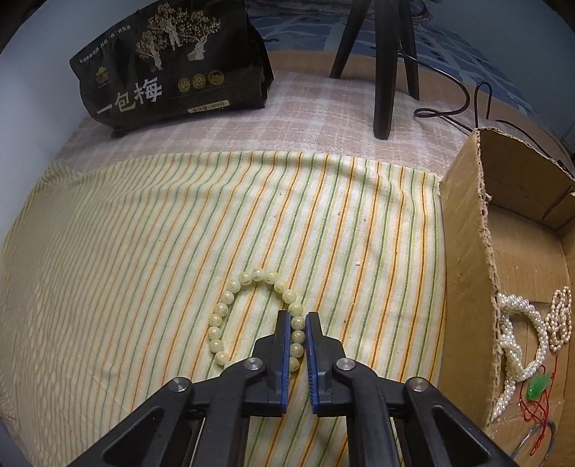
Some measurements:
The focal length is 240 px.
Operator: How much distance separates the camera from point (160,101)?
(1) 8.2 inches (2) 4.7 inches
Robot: (1)
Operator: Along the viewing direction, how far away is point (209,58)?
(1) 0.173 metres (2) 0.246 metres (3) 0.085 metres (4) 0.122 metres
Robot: (1)
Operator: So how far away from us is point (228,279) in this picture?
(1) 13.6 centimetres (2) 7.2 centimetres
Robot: (1)
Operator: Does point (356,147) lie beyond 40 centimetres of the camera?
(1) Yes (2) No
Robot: (2)
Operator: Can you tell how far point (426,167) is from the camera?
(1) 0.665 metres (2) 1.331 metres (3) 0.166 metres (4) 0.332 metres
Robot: (3)
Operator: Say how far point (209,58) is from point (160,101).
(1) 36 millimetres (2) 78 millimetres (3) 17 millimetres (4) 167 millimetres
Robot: (2)
